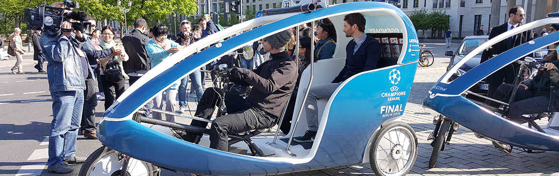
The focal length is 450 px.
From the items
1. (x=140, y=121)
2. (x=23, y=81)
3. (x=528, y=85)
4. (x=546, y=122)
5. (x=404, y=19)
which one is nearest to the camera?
(x=140, y=121)

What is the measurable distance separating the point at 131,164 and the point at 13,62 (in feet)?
66.4

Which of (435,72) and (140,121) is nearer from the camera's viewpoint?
(140,121)

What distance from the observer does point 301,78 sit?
466cm

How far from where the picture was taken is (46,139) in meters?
6.27

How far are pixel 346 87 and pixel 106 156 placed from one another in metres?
2.04

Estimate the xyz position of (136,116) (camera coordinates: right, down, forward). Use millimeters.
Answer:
(-1075, 212, 3404)

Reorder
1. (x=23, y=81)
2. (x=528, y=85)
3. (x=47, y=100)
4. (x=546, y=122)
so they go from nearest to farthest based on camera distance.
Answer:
(x=528, y=85), (x=546, y=122), (x=47, y=100), (x=23, y=81)

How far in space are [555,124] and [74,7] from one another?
5.55m

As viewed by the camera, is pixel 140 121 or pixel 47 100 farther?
pixel 47 100

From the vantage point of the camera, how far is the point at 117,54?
5.06 metres

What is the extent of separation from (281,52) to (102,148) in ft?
5.62

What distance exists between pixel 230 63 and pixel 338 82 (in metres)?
4.21

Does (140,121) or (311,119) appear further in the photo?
(311,119)

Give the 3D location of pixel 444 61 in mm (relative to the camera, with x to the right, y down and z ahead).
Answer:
(7038, -1136, 19250)

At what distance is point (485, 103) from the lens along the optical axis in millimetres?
5336

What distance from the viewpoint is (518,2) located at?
47125 millimetres

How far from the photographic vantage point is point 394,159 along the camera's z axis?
4.38 meters

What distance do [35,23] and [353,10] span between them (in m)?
2.89

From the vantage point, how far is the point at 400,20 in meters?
4.19

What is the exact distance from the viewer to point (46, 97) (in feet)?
33.4

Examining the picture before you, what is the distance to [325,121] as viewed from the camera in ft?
12.8

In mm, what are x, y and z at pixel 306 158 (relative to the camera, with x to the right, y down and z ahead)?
(231, 608, 3908)
